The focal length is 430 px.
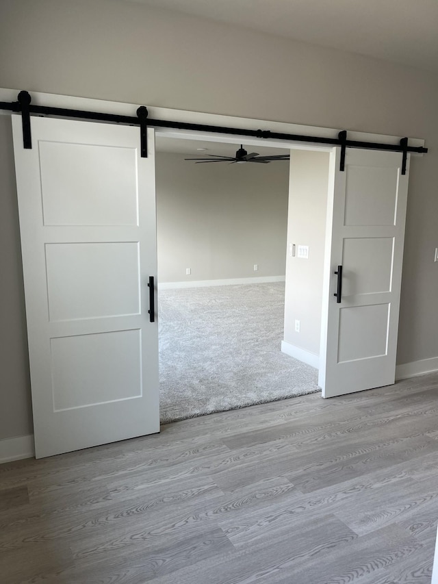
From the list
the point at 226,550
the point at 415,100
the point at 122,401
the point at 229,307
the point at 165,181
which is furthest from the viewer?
the point at 165,181

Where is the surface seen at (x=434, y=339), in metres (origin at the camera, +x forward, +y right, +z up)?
(4.24, 2.13, -0.47)

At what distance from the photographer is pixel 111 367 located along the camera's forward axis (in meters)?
2.86

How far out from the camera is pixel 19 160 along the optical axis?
243cm

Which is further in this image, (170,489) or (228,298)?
(228,298)

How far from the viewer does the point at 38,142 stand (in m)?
2.46

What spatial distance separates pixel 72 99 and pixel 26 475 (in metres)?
2.24

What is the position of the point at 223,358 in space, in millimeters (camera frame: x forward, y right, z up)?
(4617, 48, -715)

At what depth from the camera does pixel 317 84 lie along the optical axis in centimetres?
327

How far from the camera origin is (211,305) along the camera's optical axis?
729cm

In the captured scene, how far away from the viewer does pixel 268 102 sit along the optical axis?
311cm

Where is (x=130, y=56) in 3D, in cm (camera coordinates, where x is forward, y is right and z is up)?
(265, -55, 145)

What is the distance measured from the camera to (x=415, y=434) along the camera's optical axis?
306cm

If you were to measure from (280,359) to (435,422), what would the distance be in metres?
1.68

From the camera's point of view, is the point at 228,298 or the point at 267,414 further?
the point at 228,298

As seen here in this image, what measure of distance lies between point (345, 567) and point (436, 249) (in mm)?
3092

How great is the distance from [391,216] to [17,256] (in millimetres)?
2919

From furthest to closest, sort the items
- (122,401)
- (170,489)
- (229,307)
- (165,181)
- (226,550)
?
(165,181) → (229,307) → (122,401) → (170,489) → (226,550)

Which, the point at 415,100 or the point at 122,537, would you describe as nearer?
the point at 122,537

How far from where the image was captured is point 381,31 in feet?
9.67

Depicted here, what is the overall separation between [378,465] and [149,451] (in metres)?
1.45

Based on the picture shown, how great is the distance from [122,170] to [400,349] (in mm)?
2998

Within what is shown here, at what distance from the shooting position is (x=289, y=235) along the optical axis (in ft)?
15.1
